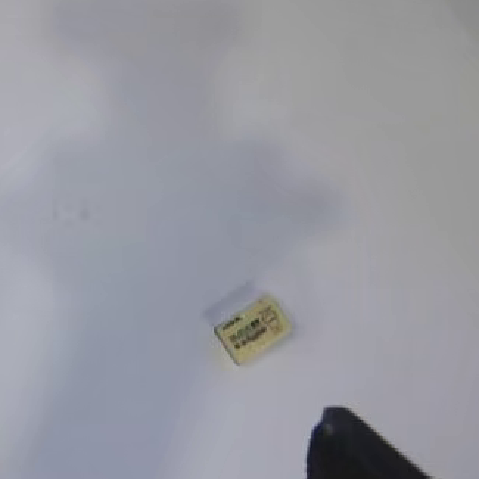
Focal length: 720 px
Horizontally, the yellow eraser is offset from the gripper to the right.
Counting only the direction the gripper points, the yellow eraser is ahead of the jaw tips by 8.3 inches.
